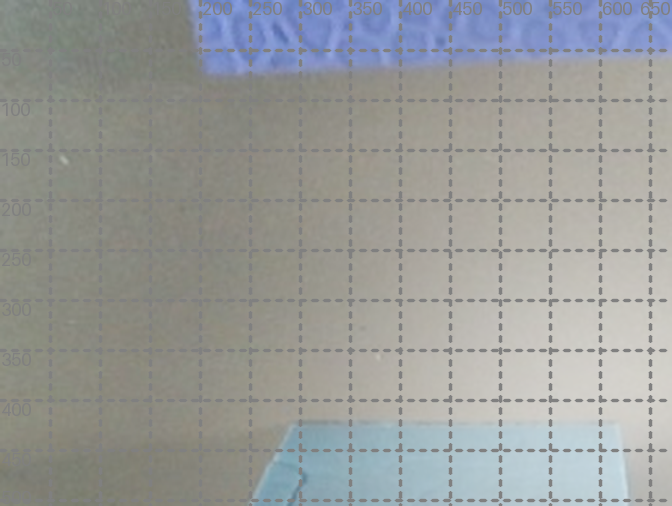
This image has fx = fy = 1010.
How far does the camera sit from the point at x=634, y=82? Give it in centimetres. 15.6
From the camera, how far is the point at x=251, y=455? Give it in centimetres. 19.3
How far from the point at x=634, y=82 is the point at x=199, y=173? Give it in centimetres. 7.3
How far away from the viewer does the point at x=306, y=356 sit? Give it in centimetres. 18.3
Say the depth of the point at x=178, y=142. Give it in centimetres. 17.4
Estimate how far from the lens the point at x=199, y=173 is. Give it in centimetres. 17.6
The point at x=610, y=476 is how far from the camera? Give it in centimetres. 16.0
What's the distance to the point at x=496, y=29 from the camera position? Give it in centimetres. 9.6
